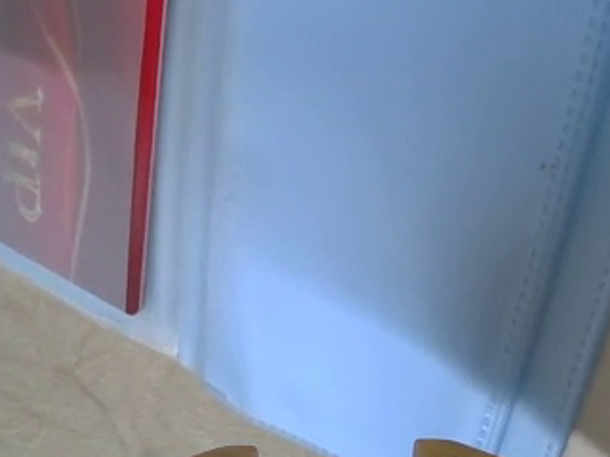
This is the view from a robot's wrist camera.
- true distance point <174, 370> to point <391, 238>: 3 inches
- estimated depth of point <183, 358>: 6 inches
- larger camera distance point <391, 238> or point <265, 358>: point <265, 358>
- camera range to point <389, 299>: 4 inches
- viewer distance to point <174, 370>: 6 inches
- which nearer point <462, 208> or point <187, 263>: point <462, 208>
